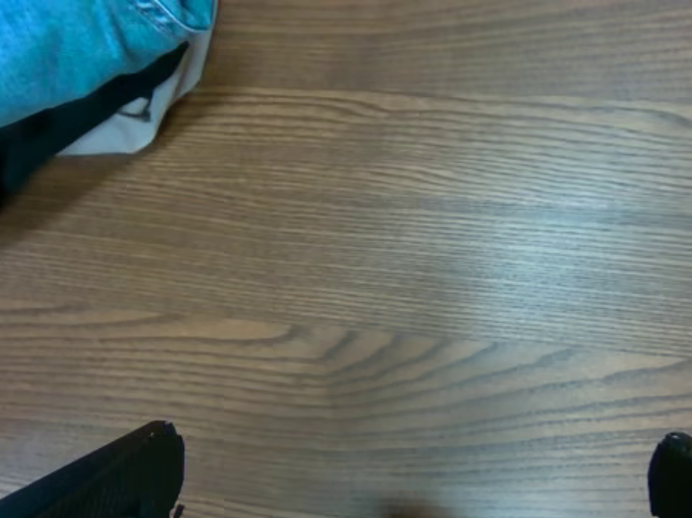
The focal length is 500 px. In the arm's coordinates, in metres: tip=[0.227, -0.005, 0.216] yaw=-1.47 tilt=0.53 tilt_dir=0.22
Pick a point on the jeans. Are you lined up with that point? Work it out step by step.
Jeans: at (28, 54)
Spot straight below the gripper: (443, 354)
Gap right in the image ≈ -0.186 m
Gap up in the image ≈ 0.141 m
Image right, in the arm's axes = (cos(yaw), sin(yaw)) = (cos(-1.47), sin(-1.47)) = (0.101, -0.995)
Image up, in the arm's axes = (-sin(yaw), cos(yaw)) = (0.995, 0.101)
Move = gap right · image right + gap up · image up = -0.186 · (0.101, -0.995) + 0.141 · (0.995, 0.101) = (0.122, 0.199) m
Goal = tip + move = (0.227, -0.005) + (0.122, 0.199) = (0.349, 0.194) m
Length of the move = √(0.122² + 0.199²) = 0.233 m
Lined up (within 0.02 m)? 0.233 ≥ 0.02, so no
